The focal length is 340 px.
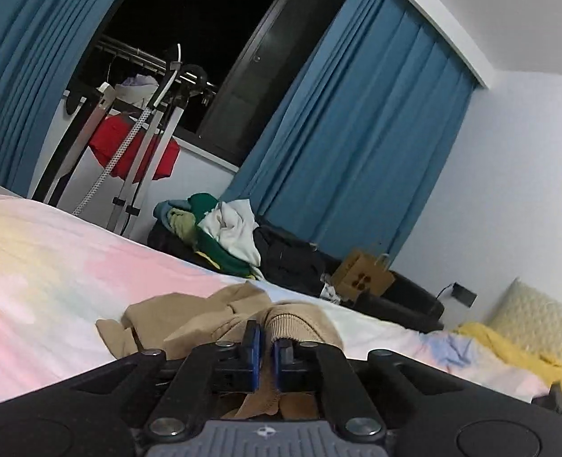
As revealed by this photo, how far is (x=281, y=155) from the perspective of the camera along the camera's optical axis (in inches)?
71.60

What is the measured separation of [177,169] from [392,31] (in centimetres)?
162.8

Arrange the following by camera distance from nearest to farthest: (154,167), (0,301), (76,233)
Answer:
(0,301)
(76,233)
(154,167)

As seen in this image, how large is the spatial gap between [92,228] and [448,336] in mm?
1365

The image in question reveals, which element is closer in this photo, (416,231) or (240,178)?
(240,178)

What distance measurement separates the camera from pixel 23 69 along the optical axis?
45.10 inches

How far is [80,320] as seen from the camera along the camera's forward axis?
0.33m

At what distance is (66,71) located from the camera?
1.26m

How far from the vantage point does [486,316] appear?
1568mm

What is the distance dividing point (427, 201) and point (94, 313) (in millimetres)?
2342

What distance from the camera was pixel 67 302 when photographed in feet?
1.13

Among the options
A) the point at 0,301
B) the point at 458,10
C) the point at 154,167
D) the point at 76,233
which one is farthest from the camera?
the point at 458,10

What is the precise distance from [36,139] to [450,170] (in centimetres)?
257.7

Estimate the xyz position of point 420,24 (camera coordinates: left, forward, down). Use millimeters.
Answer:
(-987, 1892, -1447)

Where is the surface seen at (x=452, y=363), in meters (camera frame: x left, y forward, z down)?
(-0.627, 1.029, 0.474)

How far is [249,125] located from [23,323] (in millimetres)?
1806

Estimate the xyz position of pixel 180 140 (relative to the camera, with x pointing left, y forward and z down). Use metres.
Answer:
(0.523, 1.681, -0.469)

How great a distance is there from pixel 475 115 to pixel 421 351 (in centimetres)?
198.1

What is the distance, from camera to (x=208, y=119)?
5.965 feet

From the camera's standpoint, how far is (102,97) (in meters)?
0.84

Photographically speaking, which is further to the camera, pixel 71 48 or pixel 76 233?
pixel 71 48

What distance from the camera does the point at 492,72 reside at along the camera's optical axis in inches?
79.87

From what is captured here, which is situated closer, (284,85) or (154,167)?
(154,167)
